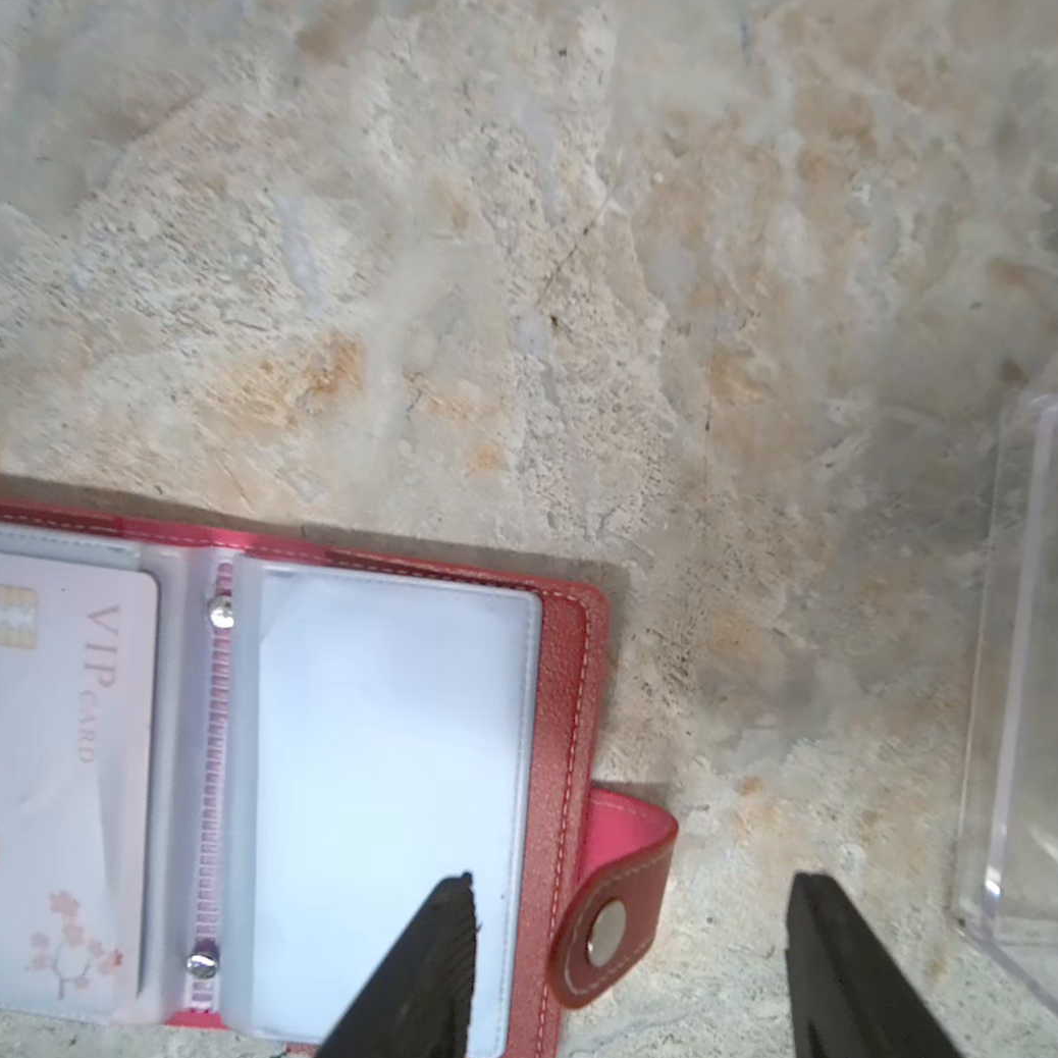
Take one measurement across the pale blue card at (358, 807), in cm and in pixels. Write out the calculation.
Physical size ≈ 6.2 cm
Endpoints: (228, 797), (525, 822)
Size in pixels = √((525 - 228)² + (822 - 797)²) = 298 px
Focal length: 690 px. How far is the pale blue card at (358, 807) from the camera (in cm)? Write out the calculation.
Depth = focal length · physical size / size in pixels = 690 · 6.2 / 298 = 14.4 cm
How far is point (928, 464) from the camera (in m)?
0.137
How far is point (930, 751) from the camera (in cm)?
14.3
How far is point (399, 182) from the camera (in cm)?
13.6
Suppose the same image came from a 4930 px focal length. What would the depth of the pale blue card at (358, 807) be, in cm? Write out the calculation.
Depth = focal length · physical size / size in pixels = 4930 · 6.2 / 298 = 102.6 cm
